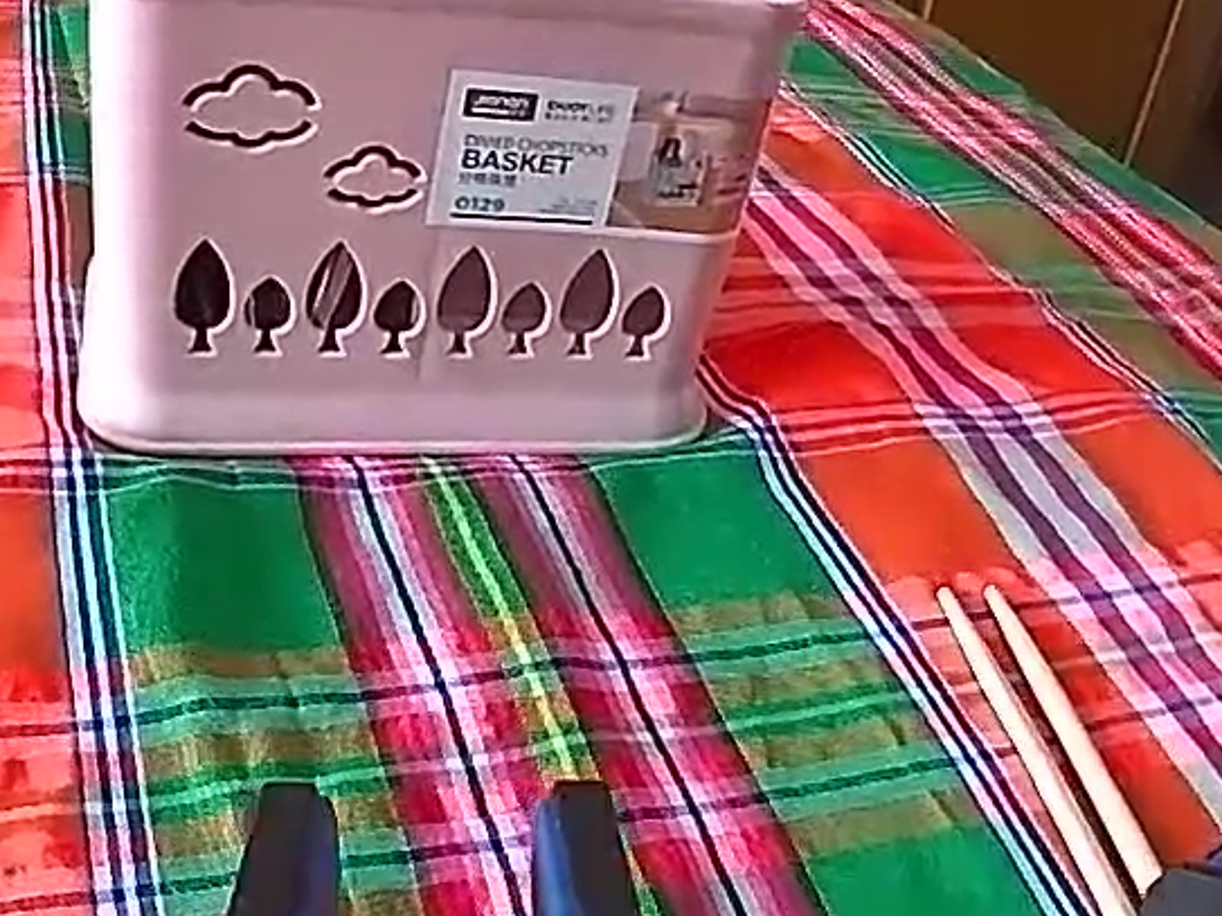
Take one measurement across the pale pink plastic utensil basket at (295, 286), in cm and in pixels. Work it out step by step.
Actual size: about 13.7 cm
Edge pixels: (91, 95), (768, 106)
Apparent size = sqrt((768 - 91)^2 + (106 - 95)^2) = 677 px
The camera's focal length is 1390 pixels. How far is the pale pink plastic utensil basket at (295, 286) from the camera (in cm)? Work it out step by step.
Distance from the camera = focal length * actual size / apparent size = 1390 * 13.7 / 677 = 28.1 cm
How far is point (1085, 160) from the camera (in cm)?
54.1
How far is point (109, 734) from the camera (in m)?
0.231
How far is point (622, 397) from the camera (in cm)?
31.7
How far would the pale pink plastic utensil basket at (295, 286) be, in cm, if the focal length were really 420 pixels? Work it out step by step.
Distance from the camera = focal length * actual size / apparent size = 420 * 13.7 / 677 = 8.5 cm
